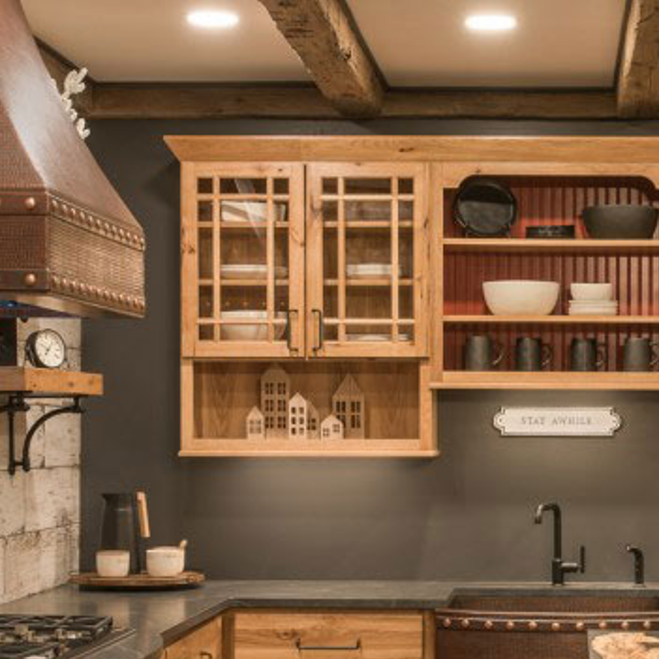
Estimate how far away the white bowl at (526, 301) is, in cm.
501.6
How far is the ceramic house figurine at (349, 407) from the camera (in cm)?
530.1
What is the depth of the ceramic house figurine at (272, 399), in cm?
529.7
